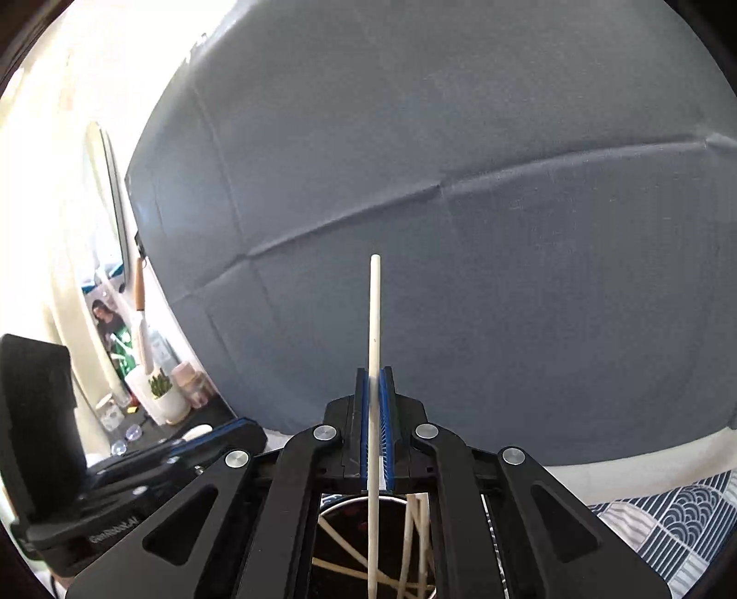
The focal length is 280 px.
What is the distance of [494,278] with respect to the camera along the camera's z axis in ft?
0.581

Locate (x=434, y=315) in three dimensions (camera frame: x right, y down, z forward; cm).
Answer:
(5.0, 0.7, 21.3)

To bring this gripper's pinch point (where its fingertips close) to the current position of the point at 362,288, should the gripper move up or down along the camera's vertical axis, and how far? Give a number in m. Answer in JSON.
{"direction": "up", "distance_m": 0.052}

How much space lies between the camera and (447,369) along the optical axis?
0.761 feet

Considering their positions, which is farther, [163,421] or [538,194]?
[163,421]

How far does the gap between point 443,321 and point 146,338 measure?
0.589 meters

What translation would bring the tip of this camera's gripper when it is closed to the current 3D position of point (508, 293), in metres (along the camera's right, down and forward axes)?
(0.095, -0.045, 0.048)

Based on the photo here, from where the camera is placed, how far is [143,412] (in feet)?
1.958

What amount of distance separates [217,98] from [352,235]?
219 millimetres

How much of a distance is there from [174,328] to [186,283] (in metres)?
0.228

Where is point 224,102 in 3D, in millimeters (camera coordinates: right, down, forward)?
(-146, -207, 205)

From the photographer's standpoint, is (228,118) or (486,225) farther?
(228,118)

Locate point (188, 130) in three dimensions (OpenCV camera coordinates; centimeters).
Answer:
(-21.8, -21.4, 24.4)

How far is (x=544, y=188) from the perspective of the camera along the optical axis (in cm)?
13.4

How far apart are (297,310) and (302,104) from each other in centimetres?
19.5

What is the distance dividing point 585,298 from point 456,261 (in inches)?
3.79

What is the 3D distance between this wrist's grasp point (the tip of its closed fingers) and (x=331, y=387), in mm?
206

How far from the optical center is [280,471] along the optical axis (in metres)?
0.062

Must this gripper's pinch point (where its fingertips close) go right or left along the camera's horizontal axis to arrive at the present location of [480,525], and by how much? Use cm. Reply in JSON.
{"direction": "right", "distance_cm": 2.3}

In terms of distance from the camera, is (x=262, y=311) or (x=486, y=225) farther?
(x=262, y=311)

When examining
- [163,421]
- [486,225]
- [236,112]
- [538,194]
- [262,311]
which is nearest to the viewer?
[538,194]

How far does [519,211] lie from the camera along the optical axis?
5.86 inches

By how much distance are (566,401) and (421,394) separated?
0.138 meters

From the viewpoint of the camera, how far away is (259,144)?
0.693 feet

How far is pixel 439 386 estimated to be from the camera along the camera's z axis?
246 millimetres

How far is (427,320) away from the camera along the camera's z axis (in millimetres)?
218

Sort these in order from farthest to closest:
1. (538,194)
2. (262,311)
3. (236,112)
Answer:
(262,311)
(236,112)
(538,194)
